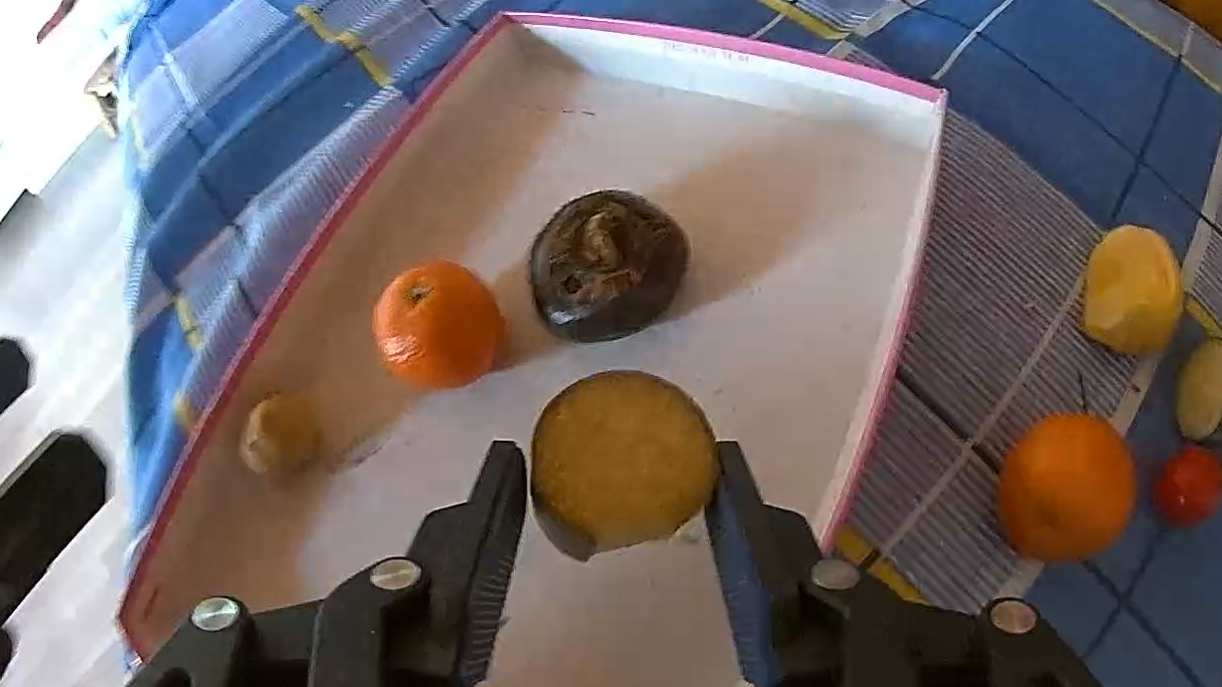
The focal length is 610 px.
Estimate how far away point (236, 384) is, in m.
0.18
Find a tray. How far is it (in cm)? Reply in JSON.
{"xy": [795, 168], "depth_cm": 21.0}
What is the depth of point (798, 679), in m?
0.06
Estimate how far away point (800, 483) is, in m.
0.16
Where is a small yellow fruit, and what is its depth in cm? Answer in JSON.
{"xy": [279, 442], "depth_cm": 17.6}
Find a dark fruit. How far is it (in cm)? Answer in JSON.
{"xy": [607, 266], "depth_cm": 17.5}
